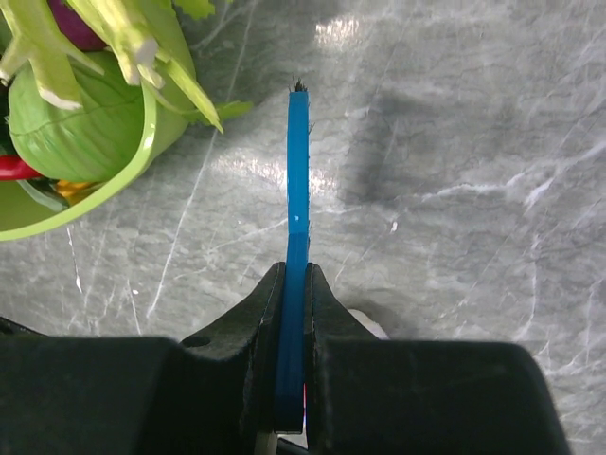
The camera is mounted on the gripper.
In the comparison between the point at (x=491, y=331) and the point at (x=245, y=290), the closer to the camera is the point at (x=491, y=331).
The depth of the point at (x=40, y=133) is 217mm.
From the viewpoint of this photo, the point at (x=80, y=24) is 208mm away.
